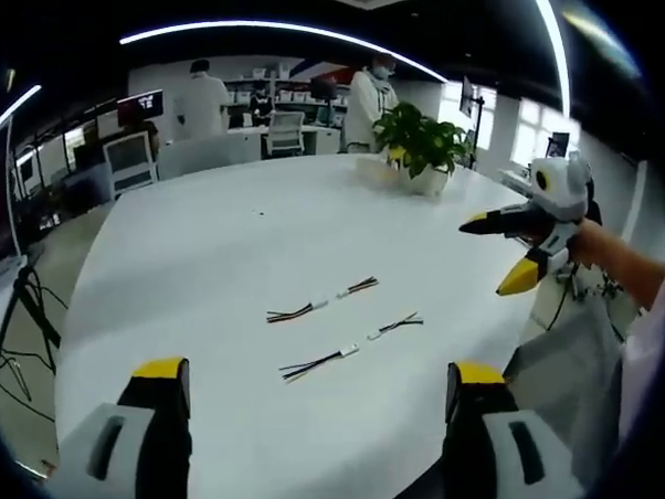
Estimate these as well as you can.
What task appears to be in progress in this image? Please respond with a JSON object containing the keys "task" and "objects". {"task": "handling or connecting wire connectors with grippers", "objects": ["wires with small white connectors", "handheld gripper"]}
Which is farther from the spot the photo was taken from, the potted plant located at column 422, row 147 or the white table located at column 249, row 246? My answer is the potted plant.
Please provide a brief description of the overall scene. The photograph shows an office-like room with bright linear ceiling lights, where several short cables with small white connectors lie on a large white surface near a leafy green plant. Gripper jaws with yellow tips are visible at the bottom, and another gripper with yellow tips is held on the right. People, desks and chairs can be seen in the background.
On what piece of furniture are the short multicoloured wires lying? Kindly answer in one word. Table
How far apart, point to point, are the potted plant located at column 422, row 147 and the white table located at column 249, row 246? Round it. ~24in
